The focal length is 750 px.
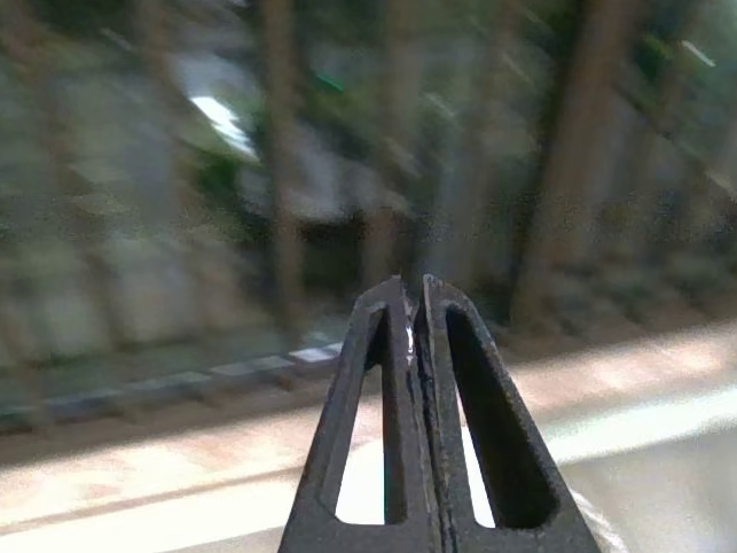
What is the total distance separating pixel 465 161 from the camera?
1.010 metres

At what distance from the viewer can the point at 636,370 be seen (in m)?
1.333

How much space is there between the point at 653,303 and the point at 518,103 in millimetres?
595

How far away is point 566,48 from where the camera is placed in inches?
36.78

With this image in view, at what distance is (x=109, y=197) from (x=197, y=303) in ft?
0.736

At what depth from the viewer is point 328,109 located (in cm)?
89.1

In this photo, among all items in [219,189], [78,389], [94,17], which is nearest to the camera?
[94,17]

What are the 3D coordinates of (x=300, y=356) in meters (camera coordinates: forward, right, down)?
(1.213, -0.114, 0.131)

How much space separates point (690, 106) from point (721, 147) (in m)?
0.125

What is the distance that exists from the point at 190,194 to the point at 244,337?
300 mm

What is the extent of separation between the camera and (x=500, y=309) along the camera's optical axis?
1.281m

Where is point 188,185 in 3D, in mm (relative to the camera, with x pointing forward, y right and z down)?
(906, -220, -109)

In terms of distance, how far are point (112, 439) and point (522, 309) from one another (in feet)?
2.331

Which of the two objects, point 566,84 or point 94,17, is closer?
point 94,17

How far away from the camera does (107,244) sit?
3.063 ft

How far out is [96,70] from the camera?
77.2 cm

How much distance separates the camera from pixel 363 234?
1054mm

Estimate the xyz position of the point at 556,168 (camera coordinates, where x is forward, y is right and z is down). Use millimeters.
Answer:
(1059, 258, -149)

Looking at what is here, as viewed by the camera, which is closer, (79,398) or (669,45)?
(669,45)

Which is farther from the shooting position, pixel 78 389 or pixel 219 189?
pixel 78 389

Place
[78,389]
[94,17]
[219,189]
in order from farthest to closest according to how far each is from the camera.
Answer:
[78,389] → [219,189] → [94,17]

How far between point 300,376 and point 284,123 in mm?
498

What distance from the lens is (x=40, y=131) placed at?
0.795 meters
